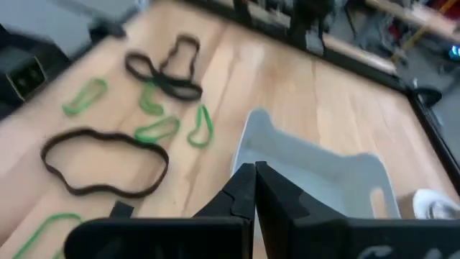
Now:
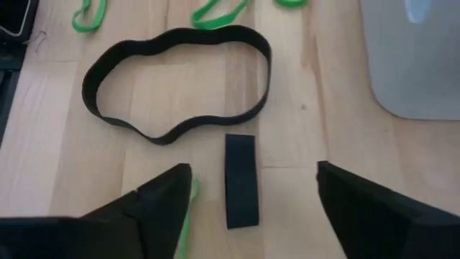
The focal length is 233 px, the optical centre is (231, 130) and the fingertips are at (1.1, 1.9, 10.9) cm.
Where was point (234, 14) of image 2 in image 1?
[160, 137]
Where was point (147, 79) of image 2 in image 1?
[88, 151]
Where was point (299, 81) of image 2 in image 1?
[179, 187]
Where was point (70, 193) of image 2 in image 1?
out of view
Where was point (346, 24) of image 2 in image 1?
[220, 166]
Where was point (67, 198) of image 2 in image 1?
out of view
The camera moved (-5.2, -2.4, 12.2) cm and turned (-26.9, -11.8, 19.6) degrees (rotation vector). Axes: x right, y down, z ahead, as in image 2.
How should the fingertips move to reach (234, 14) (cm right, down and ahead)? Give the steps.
Match in image 1: (160, 137)
Lens distortion: small
With the camera's turn undone = (160, 137) rotated by (26.9, 11.8, -19.6) degrees = (194, 42)
Shift in x = 194 - 234 = -40 px
Pixels from centre = 194 - 231 = -37 px
Depth = (focal length * move right - pixels from centre * move ahead) / shift = (233 * (-5.2) - (-37) * 12.2) / (-40) = (-1211.6 - (-451.4)) / (-40) = -760.2 / (-40) = 19.0 cm
Right of the camera ~ 0.3 cm
Down from the camera ~ -9.6 cm
From the fingertips = (right, down, depth) - fingertips = (0.3, -9.6, 19.0) - (1.1, 1.9, 10.9) = (-0.8, -11.5, 8.1) cm
If I closed now, would that point be between the fingertips? no
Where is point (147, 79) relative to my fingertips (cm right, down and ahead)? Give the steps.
Match in image 1: (88, 151)
Lens distortion: small
With the camera's turn undone = (88, 151) rotated by (26.9, 11.8, -19.6) degrees = (140, 80)
Shift in x = 140 - 147 = -7 px, too small to triangulate
Estimated depth ~ 17.8 cm
Right of the camera = (x - centre x) * depth / focal length = (147 - 231) * 17.8 / 233 = -6.4 cm
Down from the camera = (y - centre y) * depth / focal length = (79 - 130) * 17.8 / 233 = -3.9 cm
From the fingertips = (right, down, depth) - fingertips = (-6.4, -3.9, 17.8) - (1.1, 1.9, 10.9) = (-7.5, -5.8, 6.9) cm
If I closed now, would that point be between the fingertips? no
